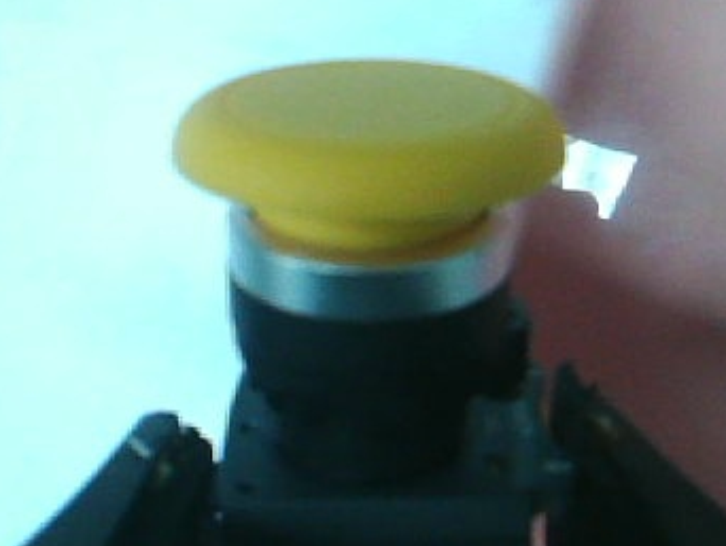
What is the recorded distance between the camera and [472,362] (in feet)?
0.331

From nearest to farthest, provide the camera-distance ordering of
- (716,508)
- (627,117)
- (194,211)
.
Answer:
(716,508)
(627,117)
(194,211)

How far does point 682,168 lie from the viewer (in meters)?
0.277

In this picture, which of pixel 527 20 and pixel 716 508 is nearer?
pixel 716 508

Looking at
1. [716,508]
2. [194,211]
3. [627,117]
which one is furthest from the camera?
[194,211]

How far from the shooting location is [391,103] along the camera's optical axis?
0.336 feet

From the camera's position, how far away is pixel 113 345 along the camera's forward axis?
307 mm

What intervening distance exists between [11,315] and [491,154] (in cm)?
19.2

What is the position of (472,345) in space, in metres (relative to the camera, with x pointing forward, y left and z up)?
(0.100, -0.010, -0.007)

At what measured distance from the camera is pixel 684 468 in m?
0.291

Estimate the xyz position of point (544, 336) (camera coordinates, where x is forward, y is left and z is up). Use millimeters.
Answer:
(288, -50, -17)

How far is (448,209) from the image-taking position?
0.091 m

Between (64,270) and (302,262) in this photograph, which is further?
(64,270)

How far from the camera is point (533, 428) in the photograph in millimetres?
105

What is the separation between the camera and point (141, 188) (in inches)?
11.74

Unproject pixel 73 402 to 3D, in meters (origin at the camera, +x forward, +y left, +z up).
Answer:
(0.311, 0.085, -0.038)

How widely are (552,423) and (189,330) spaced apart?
20.1 cm

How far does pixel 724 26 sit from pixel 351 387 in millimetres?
210

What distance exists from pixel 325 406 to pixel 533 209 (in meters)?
0.192

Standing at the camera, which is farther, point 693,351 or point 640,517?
point 693,351

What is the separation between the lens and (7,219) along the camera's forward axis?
30.3cm

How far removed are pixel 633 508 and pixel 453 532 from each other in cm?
1.8

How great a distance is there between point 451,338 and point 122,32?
22.1 centimetres
